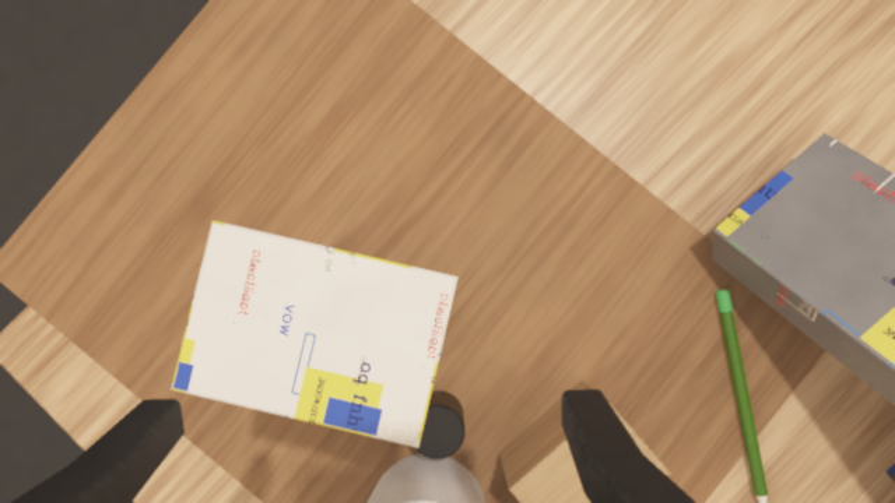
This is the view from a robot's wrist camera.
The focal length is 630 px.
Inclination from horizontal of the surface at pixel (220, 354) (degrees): 0
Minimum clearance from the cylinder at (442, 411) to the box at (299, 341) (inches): 0.6
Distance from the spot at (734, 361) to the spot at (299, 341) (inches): 10.8
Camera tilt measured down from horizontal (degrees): 88
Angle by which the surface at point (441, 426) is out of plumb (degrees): 90
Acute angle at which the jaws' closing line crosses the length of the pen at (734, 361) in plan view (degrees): 81
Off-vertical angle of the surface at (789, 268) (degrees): 58
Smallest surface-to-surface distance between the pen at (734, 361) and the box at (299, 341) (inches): 5.9
